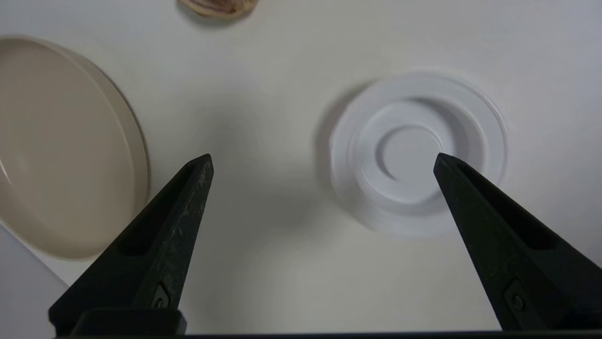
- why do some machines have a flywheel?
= it stores spinning energy so the machine keeps running smoothly.
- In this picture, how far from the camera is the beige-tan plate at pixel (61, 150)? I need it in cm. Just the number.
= 32.0
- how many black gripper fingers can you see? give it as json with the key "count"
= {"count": 2}
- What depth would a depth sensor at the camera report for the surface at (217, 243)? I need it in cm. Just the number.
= 29.2
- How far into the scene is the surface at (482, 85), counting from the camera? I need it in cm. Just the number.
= 19.6
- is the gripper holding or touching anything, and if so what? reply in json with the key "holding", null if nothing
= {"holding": null}
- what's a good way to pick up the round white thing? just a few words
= pinch it gently by the rim
